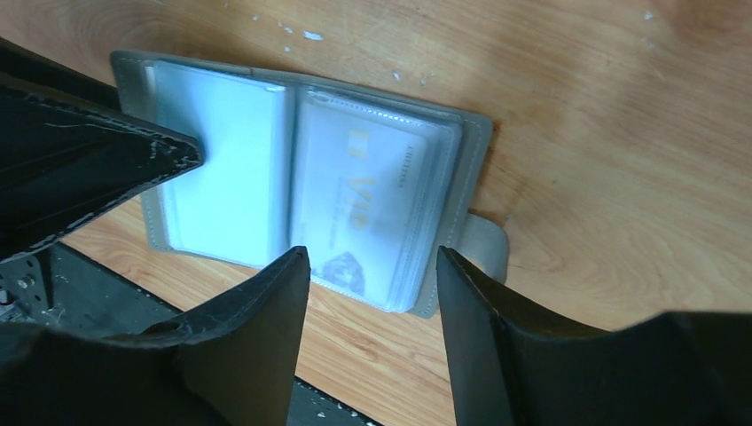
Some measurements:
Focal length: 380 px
Laterally, the card holder at 351,186 lies away from the gripper tips by 0.3 cm to the left.
The forward distance from the fingertips along the gripper's axis to the card holder at 351,186 is 3.0 cm.
The remaining forward travel before the fingers are even with the white credit card at 361,155 is 3.5 cm.
